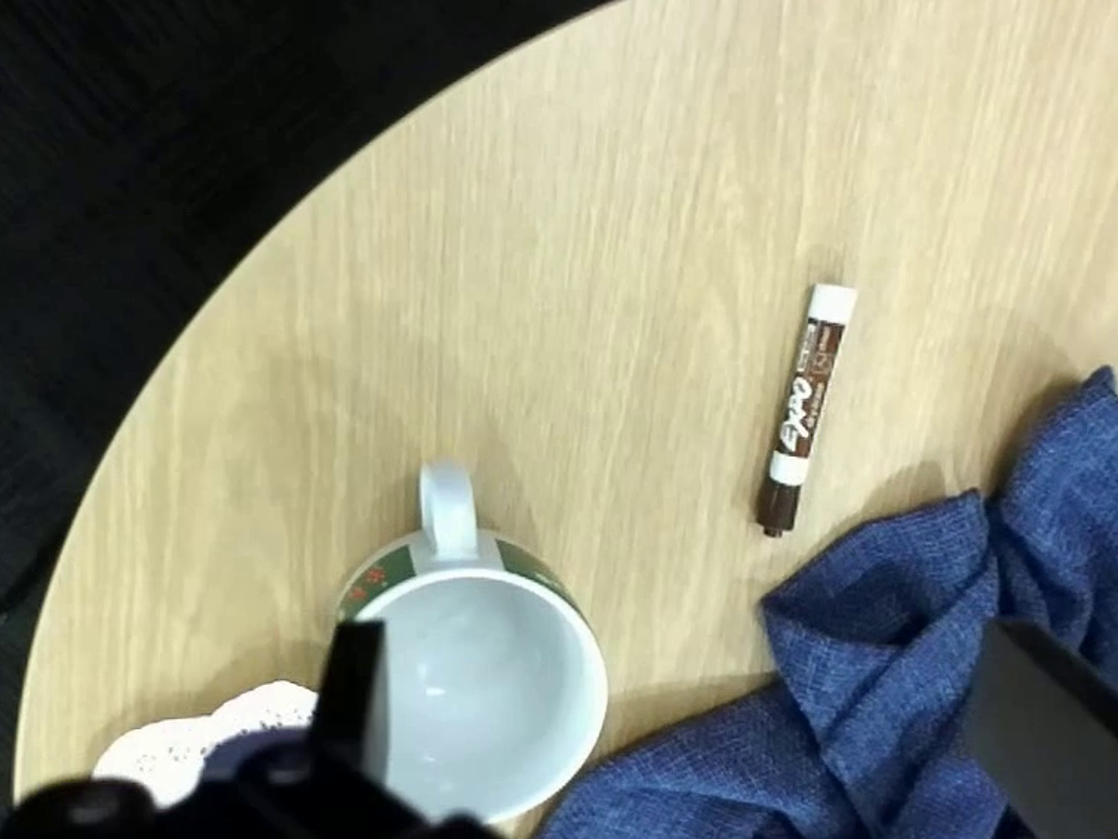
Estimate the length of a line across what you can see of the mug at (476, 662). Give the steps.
Actual span ≈ 15.6 cm
Opposite edges: (423, 467), (518, 812)
Span in pixels = √((518 − 423)² + (812 − 467)²) = 358 px
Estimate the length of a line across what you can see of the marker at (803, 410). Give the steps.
Actual span ≈ 11.7 cm
Opposite edges: (771, 536), (836, 285)
Span in pixels = √((836 − 771)² + (536 − 285)²) = 259 px
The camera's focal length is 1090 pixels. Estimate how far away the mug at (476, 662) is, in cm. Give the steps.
Distance = focal length × actual span / span in pixels = 1090 × 15.6 / 358 = 47.5 cm
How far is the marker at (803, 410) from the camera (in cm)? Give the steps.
Distance = focal length × actual span / span in pixels = 1090 × 11.7 / 259 = 49.2 cm
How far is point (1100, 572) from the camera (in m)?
0.54
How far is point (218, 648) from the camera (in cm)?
52.4
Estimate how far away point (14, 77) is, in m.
1.10
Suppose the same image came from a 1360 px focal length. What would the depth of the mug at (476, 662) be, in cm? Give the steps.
Distance = focal length × actual span / span in pixels = 1360 × 15.6 / 358 = 59.3 cm
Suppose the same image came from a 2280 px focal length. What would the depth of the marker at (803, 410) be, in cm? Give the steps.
Distance = focal length × actual span / span in pixels = 2280 × 11.7 / 259 = 103.0 cm
